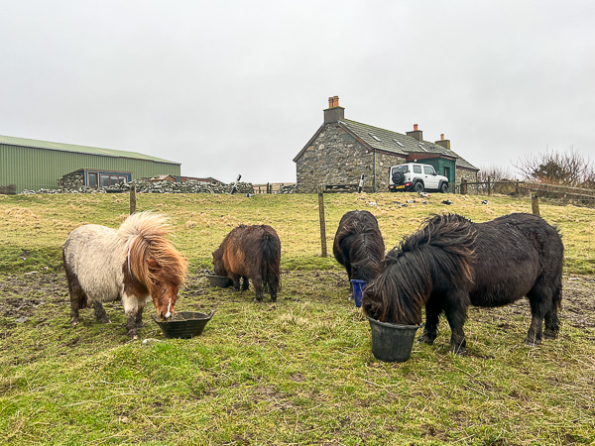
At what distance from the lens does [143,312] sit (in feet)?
19.6

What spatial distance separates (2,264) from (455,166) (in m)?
30.8

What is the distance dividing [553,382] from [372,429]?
191 cm

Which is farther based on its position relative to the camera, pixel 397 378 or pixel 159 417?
pixel 397 378

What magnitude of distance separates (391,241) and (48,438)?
1068 cm

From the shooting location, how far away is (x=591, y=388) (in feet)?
10.7

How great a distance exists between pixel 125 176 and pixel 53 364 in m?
33.0

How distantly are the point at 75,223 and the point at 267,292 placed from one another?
10.8m

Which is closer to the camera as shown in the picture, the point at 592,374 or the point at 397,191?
the point at 592,374

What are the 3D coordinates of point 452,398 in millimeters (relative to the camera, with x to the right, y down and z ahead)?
(1265, 1435, 3137)

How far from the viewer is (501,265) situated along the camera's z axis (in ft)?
13.6

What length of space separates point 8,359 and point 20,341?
63 cm

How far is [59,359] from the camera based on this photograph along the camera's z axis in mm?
3984

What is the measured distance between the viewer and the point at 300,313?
5527 millimetres

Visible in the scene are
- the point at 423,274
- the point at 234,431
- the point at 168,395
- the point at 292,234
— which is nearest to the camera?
the point at 234,431

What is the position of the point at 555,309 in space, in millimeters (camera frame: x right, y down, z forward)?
(3098, 1040, 4613)

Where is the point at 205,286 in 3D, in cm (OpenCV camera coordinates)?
(-184, 129, 773)

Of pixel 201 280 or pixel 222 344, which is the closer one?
pixel 222 344

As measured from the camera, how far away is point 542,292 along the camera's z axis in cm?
445

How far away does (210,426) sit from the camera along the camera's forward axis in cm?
268

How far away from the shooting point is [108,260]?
15.8 feet

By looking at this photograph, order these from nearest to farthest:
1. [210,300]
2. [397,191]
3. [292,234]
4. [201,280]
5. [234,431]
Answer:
[234,431] → [210,300] → [201,280] → [292,234] → [397,191]

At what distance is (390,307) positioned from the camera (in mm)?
3814
